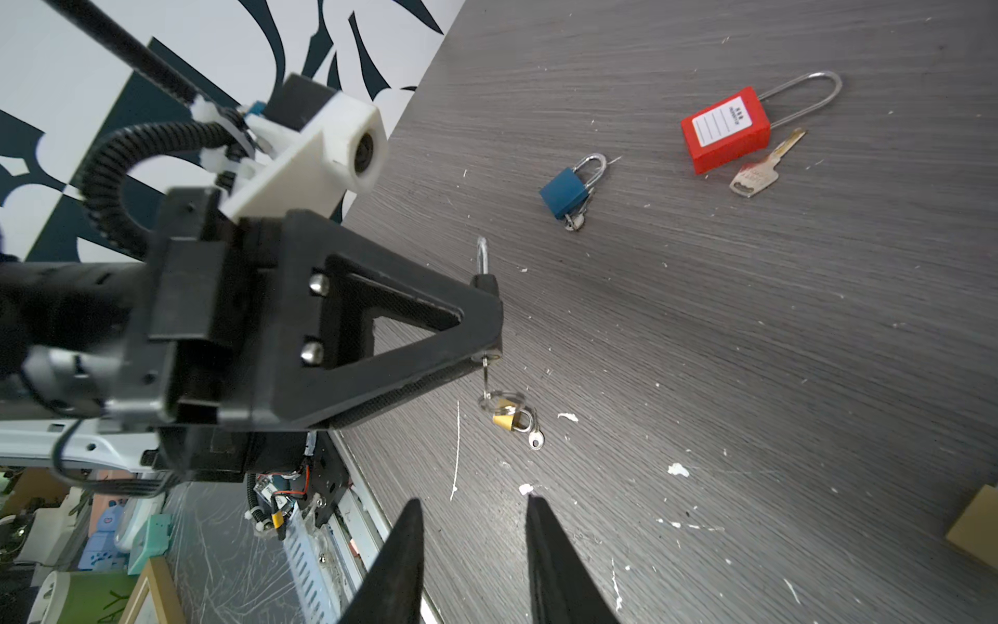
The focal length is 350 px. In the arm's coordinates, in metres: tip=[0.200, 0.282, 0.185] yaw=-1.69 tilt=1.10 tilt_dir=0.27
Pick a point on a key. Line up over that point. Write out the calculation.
Key: at (757, 174)
Going straight down, the gripper lands at: (642, 515)
Error right in the picture ≈ 0.121 m
Error up in the picture ≈ 0.192 m
Picture right, in the arm's axes = (cos(yaw), sin(yaw)) = (cos(-1.69), sin(-1.69)) = (-0.119, -0.993)
Picture up, in the arm's axes = (-sin(yaw), cos(yaw)) = (0.993, -0.119)
Move = error right * picture right + error up * picture up = 0.121 * (-0.119, -0.993) + 0.192 * (0.993, -0.119) = (0.176, -0.143) m
Goal = tip + move = (0.200, 0.282) + (0.176, -0.143) = (0.376, 0.139) m
Distance to move = sqrt(0.176^2 + (-0.143)^2) = 0.227 m
Already lined up (within 0.02 m)? 0.227 >= 0.02, so no
